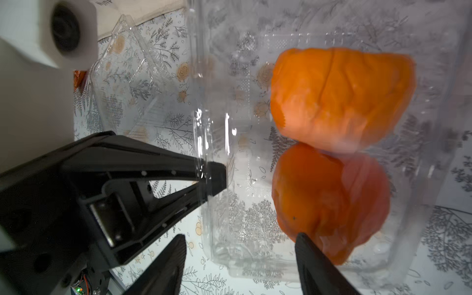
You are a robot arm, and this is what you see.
> Tell me the horizontal and vertical moves to align the end effector with the container at pixel (241, 33). Give it in inches. Just the number. Use signs: + is left and down.
-0.1, -4.7
> What advance is still needed to bring the fingertips level with the container at pixel (241, 33) (inches)? Just the number.
7.9
